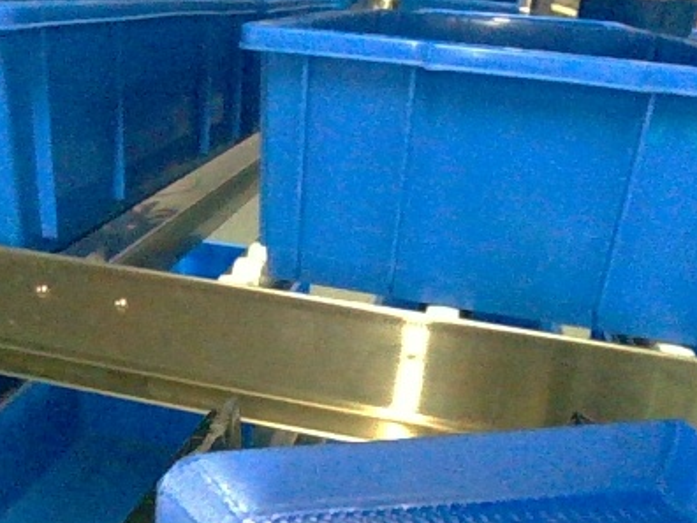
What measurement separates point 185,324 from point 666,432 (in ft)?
1.285

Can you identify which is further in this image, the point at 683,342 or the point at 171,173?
the point at 171,173

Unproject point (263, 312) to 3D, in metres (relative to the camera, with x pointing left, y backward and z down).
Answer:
(0.051, -0.423, 0.031)

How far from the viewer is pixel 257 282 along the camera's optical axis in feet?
1.518

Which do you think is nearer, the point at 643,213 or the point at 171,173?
the point at 643,213

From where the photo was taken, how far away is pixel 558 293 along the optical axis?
0.448 meters

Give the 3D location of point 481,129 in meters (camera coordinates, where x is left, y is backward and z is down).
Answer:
(-0.077, -0.416, -0.076)

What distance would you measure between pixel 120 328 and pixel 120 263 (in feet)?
0.154

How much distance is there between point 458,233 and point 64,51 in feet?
0.923

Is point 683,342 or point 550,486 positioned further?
point 683,342

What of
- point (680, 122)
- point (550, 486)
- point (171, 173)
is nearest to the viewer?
point (550, 486)

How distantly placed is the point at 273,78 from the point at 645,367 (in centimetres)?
27.1

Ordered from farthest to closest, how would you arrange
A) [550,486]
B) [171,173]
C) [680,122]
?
1. [171,173]
2. [680,122]
3. [550,486]

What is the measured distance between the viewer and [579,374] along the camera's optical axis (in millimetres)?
398

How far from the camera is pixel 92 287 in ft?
1.454

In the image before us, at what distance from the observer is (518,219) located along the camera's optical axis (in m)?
0.434

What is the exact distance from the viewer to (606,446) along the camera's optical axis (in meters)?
0.072

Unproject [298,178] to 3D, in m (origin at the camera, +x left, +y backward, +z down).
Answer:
(0.032, -0.450, -0.052)

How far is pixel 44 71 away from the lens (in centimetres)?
45.0

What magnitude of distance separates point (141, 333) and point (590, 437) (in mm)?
410

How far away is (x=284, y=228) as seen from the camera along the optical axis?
0.467 meters

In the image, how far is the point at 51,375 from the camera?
47.7 cm

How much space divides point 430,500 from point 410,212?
0.378m
